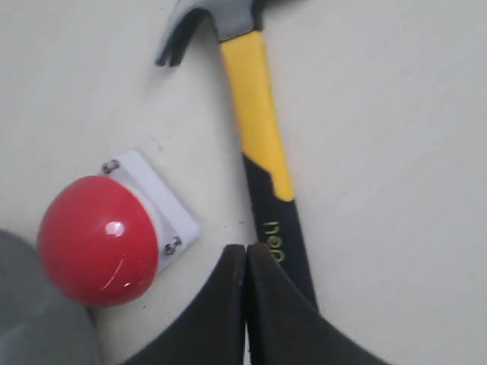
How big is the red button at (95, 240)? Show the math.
True span ≈ 8.6 cm
Opposite edges: (68, 186), (126, 301)
Span in the image = sqrt((126 - 68)^2 + (301 - 186)^2) = 129 px
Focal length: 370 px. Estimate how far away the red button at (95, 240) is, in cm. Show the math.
Distance from the camera = focal length * true span / span in the image = 370 * 8.6 / 129 = 24.7 cm
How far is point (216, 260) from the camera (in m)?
0.280
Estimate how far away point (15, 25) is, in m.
0.300
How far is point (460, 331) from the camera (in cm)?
22.5
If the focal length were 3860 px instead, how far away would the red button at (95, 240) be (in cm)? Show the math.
Distance from the camera = focal length * true span / span in the image = 3860 * 8.6 / 129 = 257.3 cm
